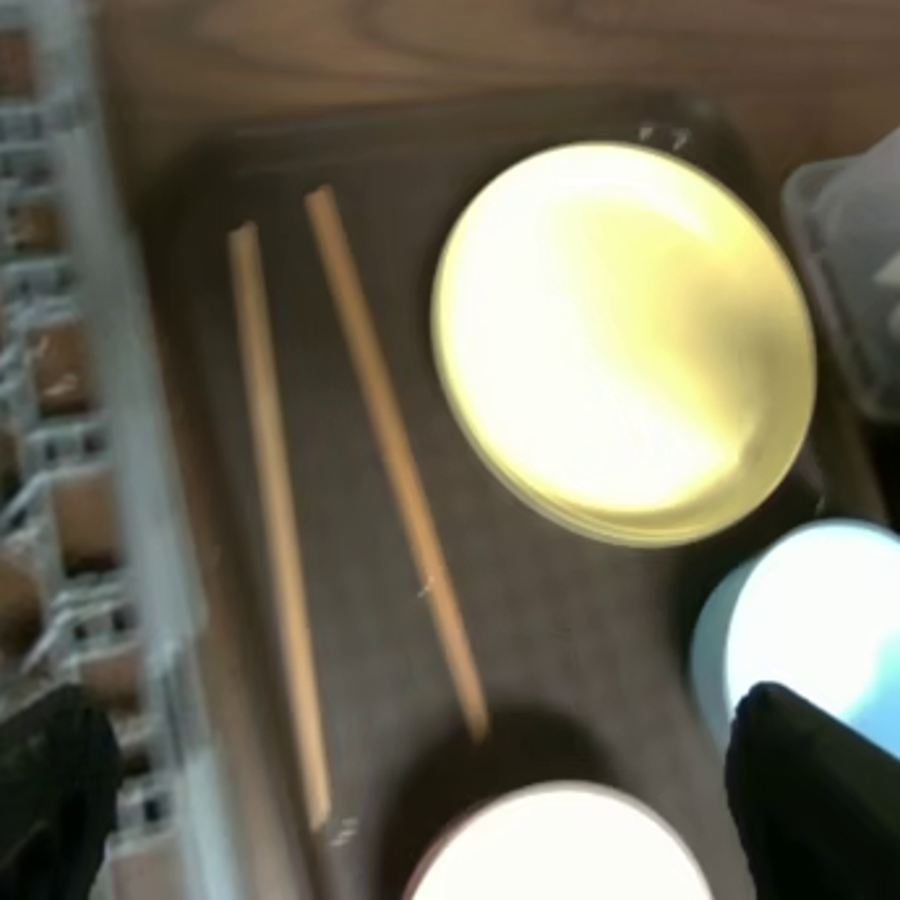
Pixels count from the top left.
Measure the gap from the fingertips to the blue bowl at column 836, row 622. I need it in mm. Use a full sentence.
The blue bowl at column 836, row 622 sits 352 mm from the gripper's fingertips.
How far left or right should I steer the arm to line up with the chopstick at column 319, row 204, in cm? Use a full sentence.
The side offset from the fingertips to the chopstick at column 319, row 204 works out to 4.0 cm left.
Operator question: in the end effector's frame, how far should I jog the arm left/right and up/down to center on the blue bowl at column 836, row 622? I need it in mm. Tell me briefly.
It's 194 mm right and 175 mm down.
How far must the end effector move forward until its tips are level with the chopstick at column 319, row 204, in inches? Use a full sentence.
Looking down the gripper's axis, the fingertips are behind the chopstick at column 319, row 204 by 12.0 in.
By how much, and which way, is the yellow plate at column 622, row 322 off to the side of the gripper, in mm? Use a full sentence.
Lining my fingers up with the yellow plate at column 622, row 322 takes a sideways move of 98 mm right.
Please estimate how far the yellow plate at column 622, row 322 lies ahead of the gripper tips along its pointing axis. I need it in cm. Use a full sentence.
To be level with the yellow plate at column 622, row 322, the gripper must still advance 30.7 cm.
